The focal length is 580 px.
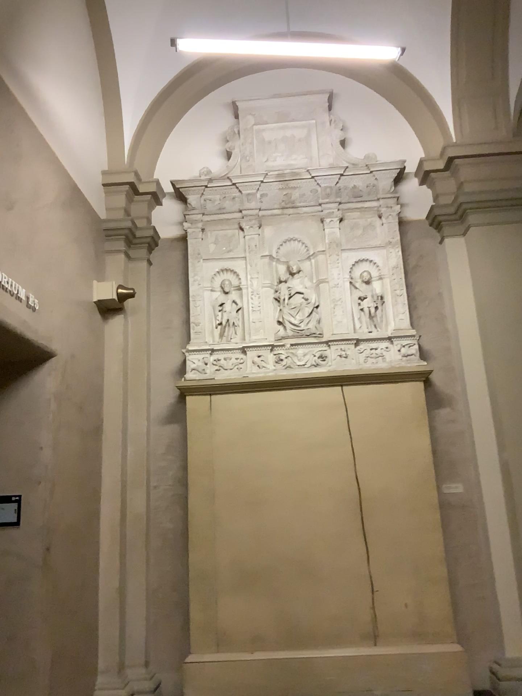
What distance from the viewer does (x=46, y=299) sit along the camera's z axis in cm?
409

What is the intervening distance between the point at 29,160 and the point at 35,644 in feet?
10.3

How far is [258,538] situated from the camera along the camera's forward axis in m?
4.90

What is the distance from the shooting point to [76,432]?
14.4 ft

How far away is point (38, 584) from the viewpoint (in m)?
3.81

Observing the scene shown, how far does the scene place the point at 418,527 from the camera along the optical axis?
4.84 meters

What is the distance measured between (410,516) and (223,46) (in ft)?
12.7

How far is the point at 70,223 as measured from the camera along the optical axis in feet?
15.1

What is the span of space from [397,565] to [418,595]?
28 centimetres

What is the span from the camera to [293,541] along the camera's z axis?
4.88 meters

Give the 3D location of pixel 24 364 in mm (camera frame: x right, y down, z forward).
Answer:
(-1656, 167, 4082)

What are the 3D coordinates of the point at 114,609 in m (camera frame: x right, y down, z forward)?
(-1.19, 2.20, 4.75)

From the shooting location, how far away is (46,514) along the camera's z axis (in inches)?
157

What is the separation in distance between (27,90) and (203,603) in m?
4.13

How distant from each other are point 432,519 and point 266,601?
1.53 m

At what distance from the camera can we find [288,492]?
4.98m

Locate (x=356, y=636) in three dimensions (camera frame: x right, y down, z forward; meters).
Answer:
(0.77, 2.36, 4.64)
